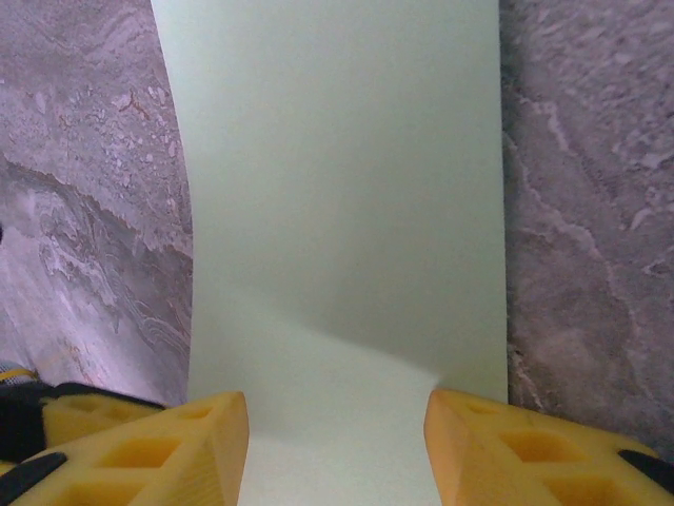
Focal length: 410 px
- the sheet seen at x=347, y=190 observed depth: 3.7 in
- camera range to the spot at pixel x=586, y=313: 2.7 in
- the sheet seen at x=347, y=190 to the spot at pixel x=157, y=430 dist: 2.4 in
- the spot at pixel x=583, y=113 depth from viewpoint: 2.5 in
